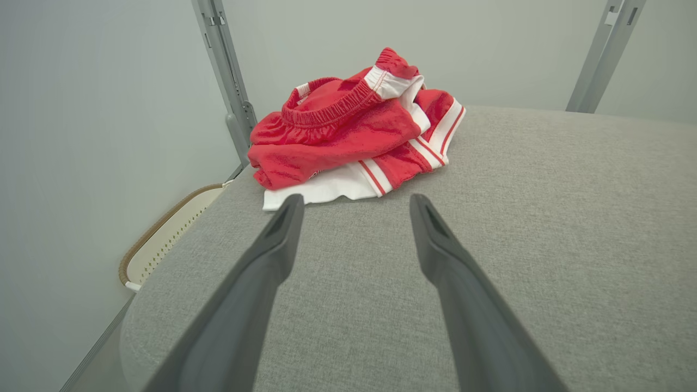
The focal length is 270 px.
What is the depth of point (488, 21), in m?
0.63
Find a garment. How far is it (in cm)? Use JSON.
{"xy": [353, 128], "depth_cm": 27.6}
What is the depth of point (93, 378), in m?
0.43
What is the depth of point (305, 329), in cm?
19.1
